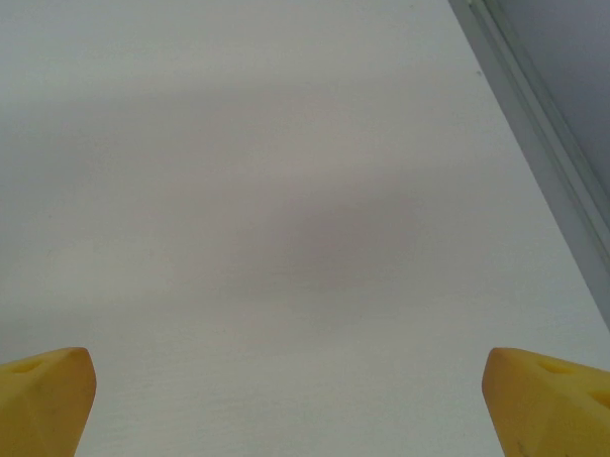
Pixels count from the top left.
(1) Fingertips to the rail at pixel (544, 105): how far? No need to be exact.
Solution: 0.40 m from the fingertips.
